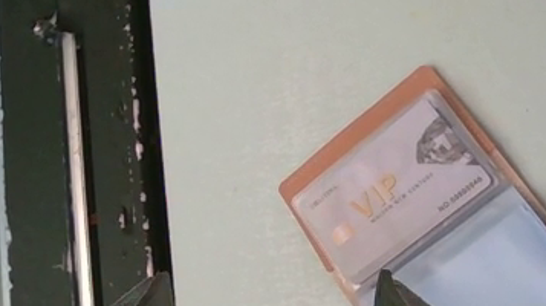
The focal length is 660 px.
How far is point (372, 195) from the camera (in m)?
0.340
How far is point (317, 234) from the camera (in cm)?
35.1
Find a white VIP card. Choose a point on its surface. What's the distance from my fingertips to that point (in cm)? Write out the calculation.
Where the fingertips would meet: at (270, 292), depth ≈ 14.9 cm
White VIP card: at (413, 172), depth ≈ 33.1 cm
Forward = object depth - fingertip depth = 33.1 - 14.9 = 18.2 cm
Right of the fingertips ≈ 7.0 cm
Down from the fingertips ≈ -4.0 cm
Total distance = √(forward² + right² + down²) = √(18.2² + 7.0² + (-4.0)²) = 19.9 cm
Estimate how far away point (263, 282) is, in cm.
37.2
